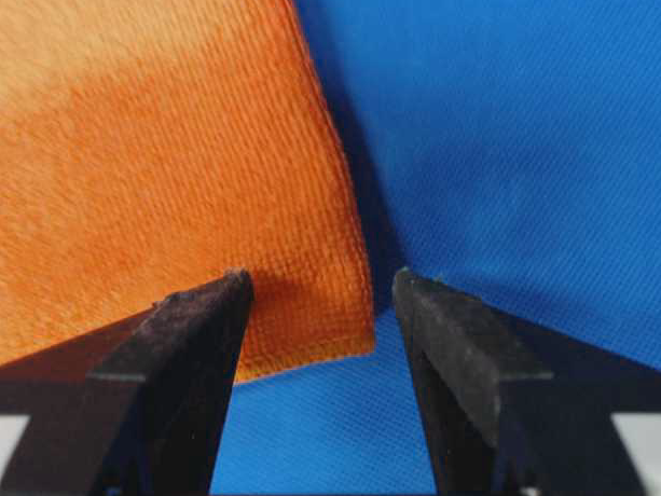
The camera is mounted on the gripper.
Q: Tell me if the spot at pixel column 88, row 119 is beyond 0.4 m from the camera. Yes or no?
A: no
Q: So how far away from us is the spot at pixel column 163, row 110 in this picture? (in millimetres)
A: 182 mm
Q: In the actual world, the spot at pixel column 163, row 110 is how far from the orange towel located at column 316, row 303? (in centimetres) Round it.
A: 6 cm
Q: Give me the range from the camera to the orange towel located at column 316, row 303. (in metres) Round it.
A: 0.17 m
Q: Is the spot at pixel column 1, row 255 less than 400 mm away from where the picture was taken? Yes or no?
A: yes
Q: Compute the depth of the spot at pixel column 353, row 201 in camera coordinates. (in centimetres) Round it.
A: 17 cm
